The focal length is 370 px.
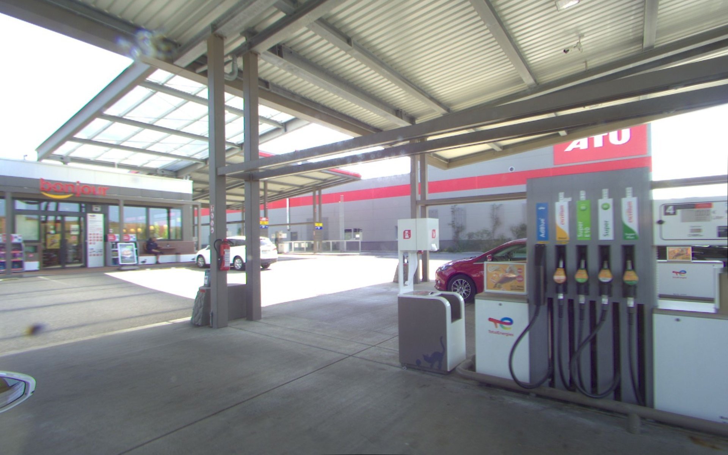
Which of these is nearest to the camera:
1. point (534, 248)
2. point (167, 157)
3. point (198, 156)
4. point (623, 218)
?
point (623, 218)

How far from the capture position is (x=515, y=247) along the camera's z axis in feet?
11.8

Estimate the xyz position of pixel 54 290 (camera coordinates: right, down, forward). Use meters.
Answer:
(-8.73, 1.52, 10.48)

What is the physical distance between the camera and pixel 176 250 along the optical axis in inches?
787

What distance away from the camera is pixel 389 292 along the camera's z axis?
33.1 feet

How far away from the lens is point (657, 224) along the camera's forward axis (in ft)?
9.74

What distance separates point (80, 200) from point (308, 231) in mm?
26229

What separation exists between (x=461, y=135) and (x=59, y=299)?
33.5 feet

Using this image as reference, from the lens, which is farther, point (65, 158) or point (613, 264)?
point (65, 158)

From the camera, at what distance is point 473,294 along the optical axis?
27.2 ft

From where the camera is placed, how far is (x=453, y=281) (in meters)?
8.53

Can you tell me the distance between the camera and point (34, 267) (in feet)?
49.0

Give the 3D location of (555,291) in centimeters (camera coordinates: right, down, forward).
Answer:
(173, 50, 337)

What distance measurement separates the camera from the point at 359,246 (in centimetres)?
3786

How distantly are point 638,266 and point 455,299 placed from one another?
5601 mm

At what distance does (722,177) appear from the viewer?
769 cm

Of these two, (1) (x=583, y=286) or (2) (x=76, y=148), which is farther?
(2) (x=76, y=148)

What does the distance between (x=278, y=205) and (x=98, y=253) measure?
92.7 feet

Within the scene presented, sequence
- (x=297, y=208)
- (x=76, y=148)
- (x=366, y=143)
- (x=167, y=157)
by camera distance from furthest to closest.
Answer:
(x=297, y=208) > (x=167, y=157) > (x=76, y=148) > (x=366, y=143)

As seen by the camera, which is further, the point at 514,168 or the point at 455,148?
the point at 514,168

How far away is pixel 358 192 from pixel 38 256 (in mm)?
26656

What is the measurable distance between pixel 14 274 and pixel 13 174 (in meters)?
4.13

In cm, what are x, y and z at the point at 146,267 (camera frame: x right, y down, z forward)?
(-1007, 145, 1720)
